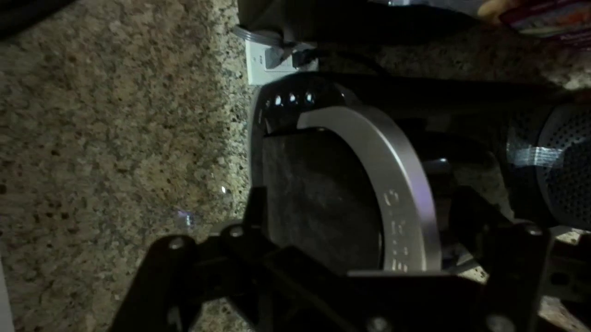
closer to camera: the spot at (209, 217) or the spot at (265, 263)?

spot at (265, 263)

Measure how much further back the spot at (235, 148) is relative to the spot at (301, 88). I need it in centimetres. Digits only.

22.4

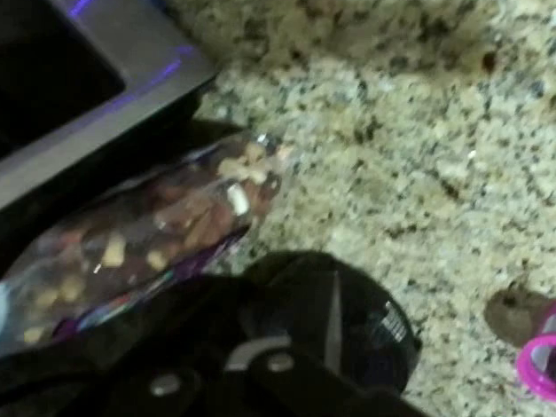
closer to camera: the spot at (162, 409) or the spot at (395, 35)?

spot at (162, 409)

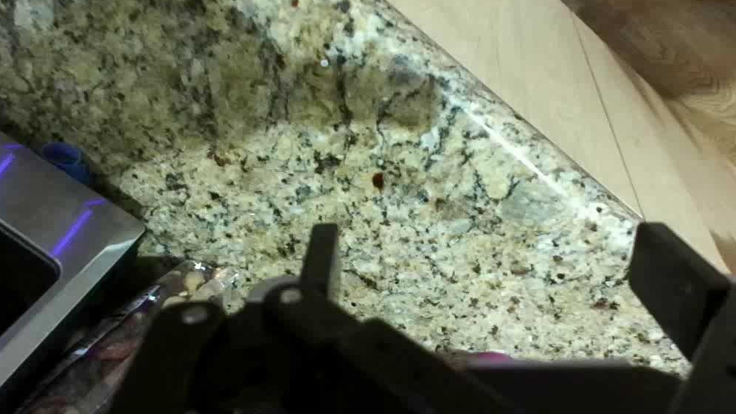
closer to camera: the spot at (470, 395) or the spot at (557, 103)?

spot at (470, 395)

